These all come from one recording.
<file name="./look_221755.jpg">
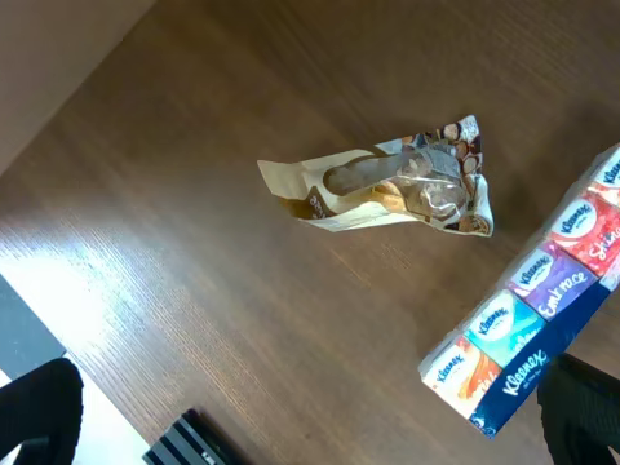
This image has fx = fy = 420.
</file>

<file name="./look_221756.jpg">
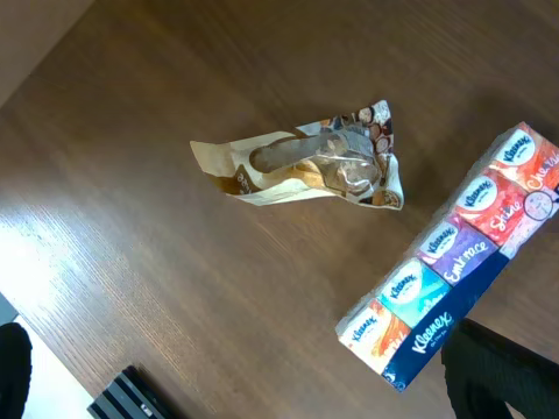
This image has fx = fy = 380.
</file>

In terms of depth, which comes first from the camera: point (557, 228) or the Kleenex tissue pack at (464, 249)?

the Kleenex tissue pack at (464, 249)

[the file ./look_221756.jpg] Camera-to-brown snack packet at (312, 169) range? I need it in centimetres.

38.0 centimeters

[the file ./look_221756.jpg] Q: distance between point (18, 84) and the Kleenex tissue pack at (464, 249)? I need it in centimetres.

55.3 centimeters

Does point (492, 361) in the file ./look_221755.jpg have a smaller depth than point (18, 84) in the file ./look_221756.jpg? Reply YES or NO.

YES

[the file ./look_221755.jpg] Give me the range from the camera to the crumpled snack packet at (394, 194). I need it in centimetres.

37.6 centimeters

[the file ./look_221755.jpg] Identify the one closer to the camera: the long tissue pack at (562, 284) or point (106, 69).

the long tissue pack at (562, 284)

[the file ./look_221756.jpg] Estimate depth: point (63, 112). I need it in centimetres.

45.9 centimeters

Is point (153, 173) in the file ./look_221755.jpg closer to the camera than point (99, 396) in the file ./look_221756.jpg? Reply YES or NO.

NO

